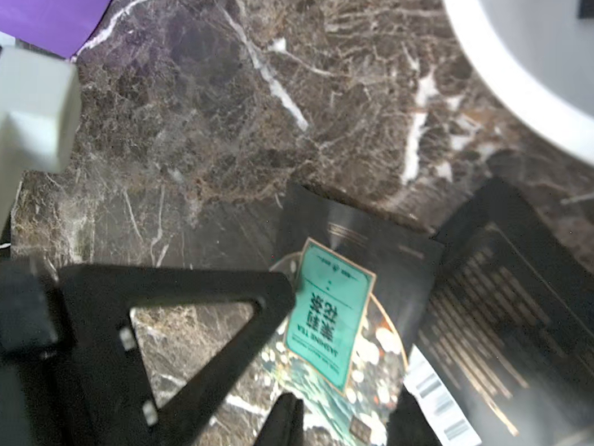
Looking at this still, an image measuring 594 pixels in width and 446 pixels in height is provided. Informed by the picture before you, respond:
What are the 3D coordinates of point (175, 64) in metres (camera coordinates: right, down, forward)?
(-0.072, -0.089, 0.230)

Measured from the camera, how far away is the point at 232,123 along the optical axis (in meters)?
0.20

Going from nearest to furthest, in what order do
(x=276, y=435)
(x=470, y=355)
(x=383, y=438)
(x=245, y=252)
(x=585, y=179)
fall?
(x=276, y=435) < (x=585, y=179) < (x=470, y=355) < (x=383, y=438) < (x=245, y=252)

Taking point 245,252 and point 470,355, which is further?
point 245,252

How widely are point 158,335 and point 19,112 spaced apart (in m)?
0.17

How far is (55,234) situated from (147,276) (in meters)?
0.27

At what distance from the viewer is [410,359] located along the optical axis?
0.14 meters

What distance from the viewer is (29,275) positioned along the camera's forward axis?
0.335 feet

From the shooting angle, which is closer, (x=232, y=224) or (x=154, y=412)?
(x=154, y=412)

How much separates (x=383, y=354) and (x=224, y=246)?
0.331ft

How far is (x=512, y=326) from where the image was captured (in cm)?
12.1

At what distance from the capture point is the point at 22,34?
0.926ft

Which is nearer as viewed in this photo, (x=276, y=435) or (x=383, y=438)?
(x=276, y=435)

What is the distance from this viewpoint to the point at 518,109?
59mm

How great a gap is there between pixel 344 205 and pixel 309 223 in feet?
0.07

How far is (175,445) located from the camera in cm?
12.0

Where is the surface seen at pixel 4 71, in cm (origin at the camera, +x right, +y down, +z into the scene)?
(-8.3, -4.1, 11.5)

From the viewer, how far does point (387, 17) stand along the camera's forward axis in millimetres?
141

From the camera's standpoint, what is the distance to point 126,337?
118mm

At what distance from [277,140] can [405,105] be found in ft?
0.22

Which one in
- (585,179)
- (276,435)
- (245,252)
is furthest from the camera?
(245,252)

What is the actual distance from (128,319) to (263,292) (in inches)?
1.91

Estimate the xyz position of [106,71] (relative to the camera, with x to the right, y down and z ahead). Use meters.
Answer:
(-0.134, -0.102, 0.280)
